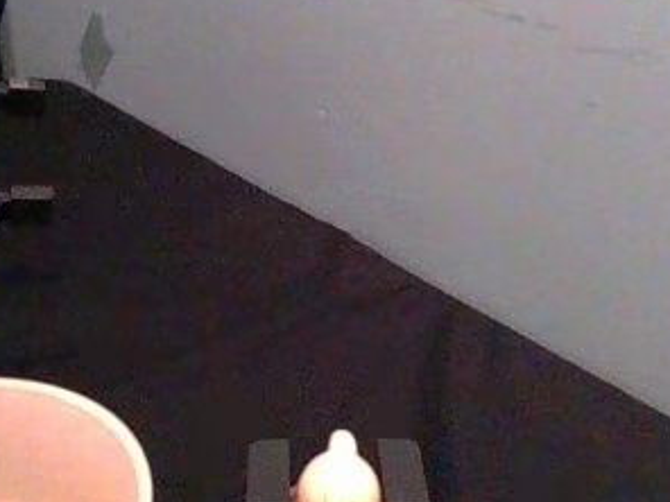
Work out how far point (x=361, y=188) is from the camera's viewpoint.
The camera sees point (x=361, y=188) at a depth of 610 mm.
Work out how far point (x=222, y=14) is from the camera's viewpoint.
The camera sees point (x=222, y=14) at a depth of 674 mm.
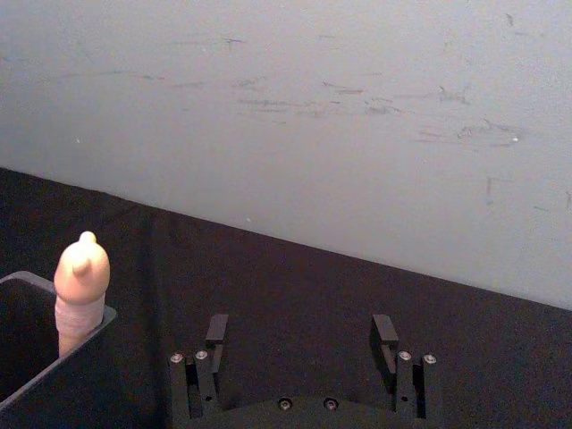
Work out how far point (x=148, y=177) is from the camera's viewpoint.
The camera sees point (x=148, y=177) at a depth of 493 mm.
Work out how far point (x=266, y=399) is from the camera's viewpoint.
The camera sees point (x=266, y=399) at a depth of 250 mm.
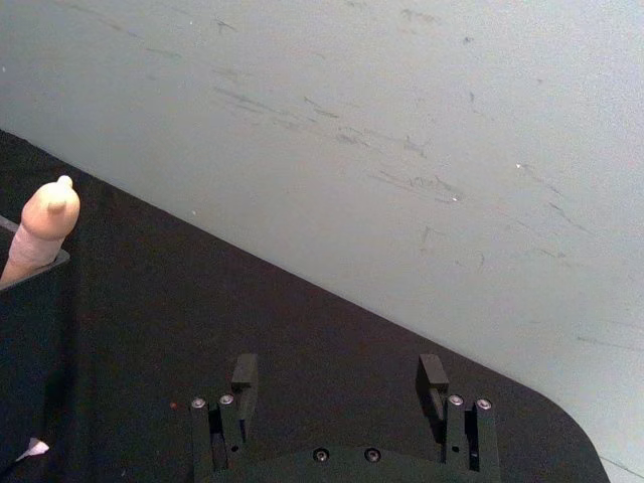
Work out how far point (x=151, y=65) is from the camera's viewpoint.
The camera sees point (x=151, y=65) at a depth of 424 mm.
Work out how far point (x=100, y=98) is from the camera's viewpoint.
The camera sees point (x=100, y=98) at a depth of 456 mm.
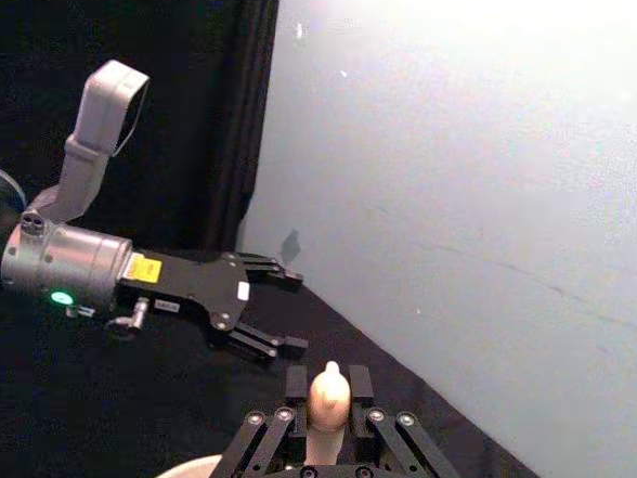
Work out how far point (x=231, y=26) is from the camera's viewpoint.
The camera sees point (x=231, y=26) at a depth of 893 mm.
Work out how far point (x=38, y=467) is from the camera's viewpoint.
The camera sees point (x=38, y=467) at a depth of 298 mm.
